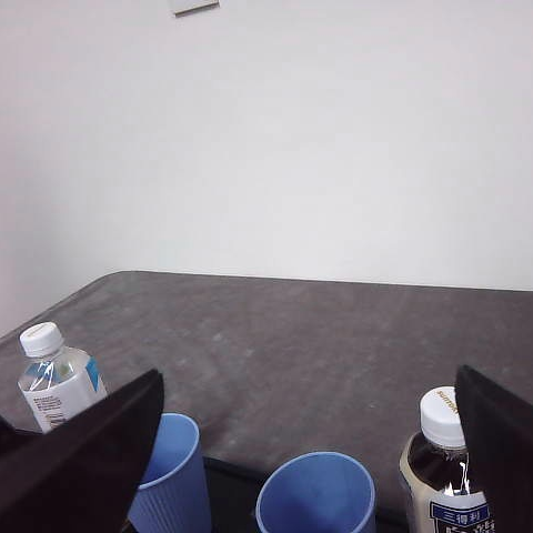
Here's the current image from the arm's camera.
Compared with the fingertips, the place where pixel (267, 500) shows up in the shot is lower.
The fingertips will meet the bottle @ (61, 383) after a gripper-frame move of 21.3 cm left, 18.0 cm down and 26.2 cm forward.
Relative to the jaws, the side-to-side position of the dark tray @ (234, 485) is 7.4 cm left.
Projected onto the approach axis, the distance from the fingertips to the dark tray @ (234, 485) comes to 28.4 cm.
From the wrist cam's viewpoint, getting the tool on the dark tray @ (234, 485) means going down.
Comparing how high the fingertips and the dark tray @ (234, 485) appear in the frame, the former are higher.
